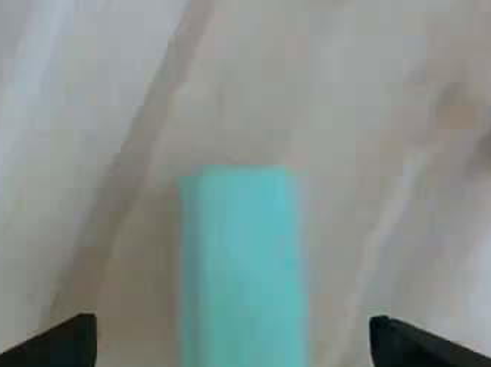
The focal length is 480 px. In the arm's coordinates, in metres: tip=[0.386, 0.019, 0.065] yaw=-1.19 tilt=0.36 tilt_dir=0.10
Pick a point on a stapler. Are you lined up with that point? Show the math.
Stapler: pixel (243, 333)
Where the gripper would land: (208, 311)
Offset right in the picture ≈ 0.013 m
Offset up in the picture ≈ -0.008 m
Picture right, in the arm's axes = (cos(yaw), sin(yaw)) = (cos(-1.19), sin(-1.19)) = (0.372, -0.928)
Picture up, in the arm's axes = (-sin(yaw), cos(yaw)) = (0.928, 0.372)
Move = offset right × picture right + offset up × picture up = 0.013 × (0.372, -0.928) + (-0.008) × (0.928, 0.372) = (-0.003, -0.015) m
New position = tip + move = (0.386, 0.019) + (-0.003, -0.015) = (0.383, 0.004) m
Distance to move = √((-0.003)² + (-0.015)²) = 0.015 m
Lined up (within 0.02 m)? 0.015 < 0.02, so yes
